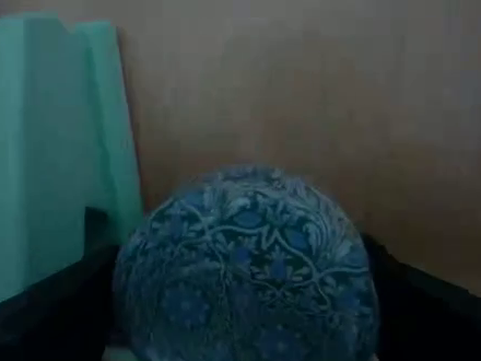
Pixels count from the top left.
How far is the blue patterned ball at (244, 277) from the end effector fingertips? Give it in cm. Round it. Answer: 4
